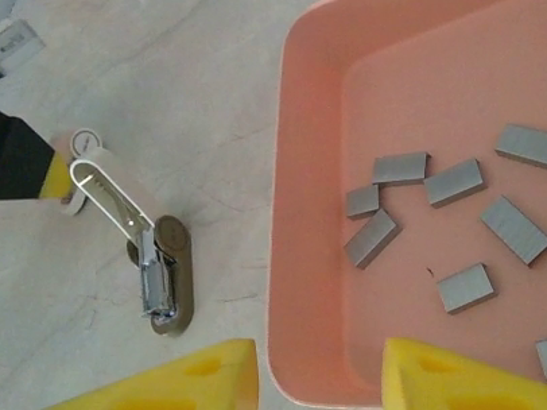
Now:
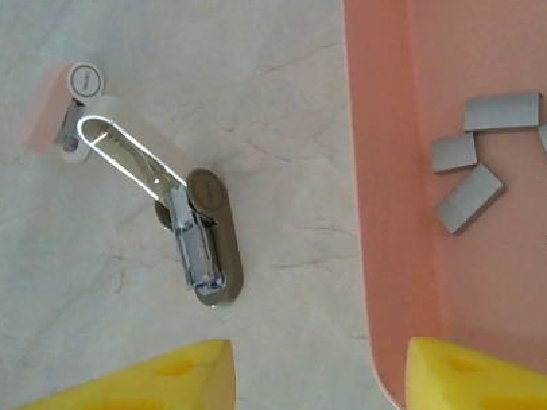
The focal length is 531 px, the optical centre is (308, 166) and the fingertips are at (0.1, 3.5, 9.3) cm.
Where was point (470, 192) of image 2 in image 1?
[372, 232]
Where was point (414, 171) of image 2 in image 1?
[332, 216]
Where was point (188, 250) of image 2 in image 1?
[149, 284]
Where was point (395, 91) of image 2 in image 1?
[320, 150]
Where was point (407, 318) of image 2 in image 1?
[315, 338]
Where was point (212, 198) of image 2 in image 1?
[175, 241]
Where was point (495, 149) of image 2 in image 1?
[393, 197]
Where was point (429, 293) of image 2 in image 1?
[333, 314]
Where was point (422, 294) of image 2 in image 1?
[325, 313]
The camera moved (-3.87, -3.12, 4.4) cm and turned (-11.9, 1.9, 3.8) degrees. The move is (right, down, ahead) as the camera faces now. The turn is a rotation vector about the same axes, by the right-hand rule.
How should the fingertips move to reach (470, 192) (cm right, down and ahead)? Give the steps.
In image 1: (372, 232)
Lens distortion: small
Corrected for the turn = (372, 232) rotated by (11.9, -1.9, -3.8) degrees = (355, 118)
Shift in x = 355 - 470 = -115 px
Pixels from centre = 355 - 308 = 47 px
Depth = (focal length · move right - pixels from centre · move ahead) / shift = (531 · (-3.87) - 47 · 4.4) / (-115) = (-2054.97 - 206.8) / (-115) = -2261.77 / (-115) = 19.7 cm
Right of the camera = (x - centre x) · depth / focal length = (470 - 308) · 19.7 / 531 = 6.0 cm
Down from the camera = (y - centre y) · depth / focal length = (192 - 166) · 19.7 / 531 = 1.0 cm
From the fingertips = (right, down, depth) - fingertips = (6.0, 1.0, 19.7) - (0.1, 3.5, 9.3) = (5.9, -2.5, 10.4) cm
Between the fingers? no
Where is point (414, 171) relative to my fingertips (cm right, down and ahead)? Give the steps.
In image 1: (332, 216)
Lens distortion: small
Corrected for the turn = (332, 216) rotated by (11.9, -1.9, -3.8) degrees = (314, 104)
Shift in x = 314 - 414 = -100 px
Pixels from centre = 314 - 308 = 6 px
Depth = (focal length · move right - pixels from centre · move ahead) / shift = (531 · (-3.87) - 6 · 4.4) / (-100) = (-2054.97 - 26.4) / (-100) = -2081.37 / (-100) = 20.8 cm
Right of the camera = (x - centre x) · depth / focal length = (414 - 308) · 20.8 / 531 = 4.2 cm
Down from the camera = (y - centre y) · depth / focal length = (171 - 166) · 20.8 / 531 = 0.2 cm
From the fingertips = (right, down, depth) - fingertips = (4.2, 0.2, 20.8) - (0.1, 3.5, 9.3) = (4.1, -3.3, 11.5) cm
Between the fingers? no
